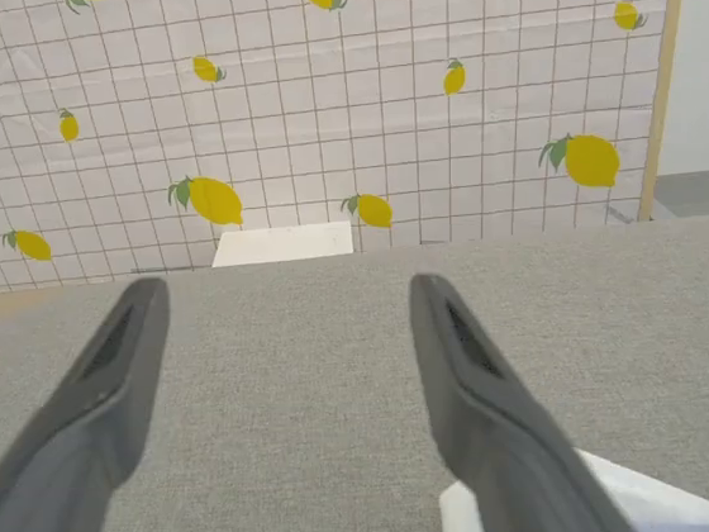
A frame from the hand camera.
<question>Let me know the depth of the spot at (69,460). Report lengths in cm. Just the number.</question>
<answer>7.0</answer>
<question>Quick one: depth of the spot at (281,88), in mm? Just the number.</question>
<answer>902</answer>
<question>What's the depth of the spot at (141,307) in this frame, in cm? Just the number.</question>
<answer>9.5</answer>
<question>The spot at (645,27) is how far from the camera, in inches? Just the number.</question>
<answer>35.5</answer>
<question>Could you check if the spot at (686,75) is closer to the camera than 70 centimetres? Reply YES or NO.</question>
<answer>NO</answer>
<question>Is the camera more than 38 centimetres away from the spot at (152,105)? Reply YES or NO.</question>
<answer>YES</answer>
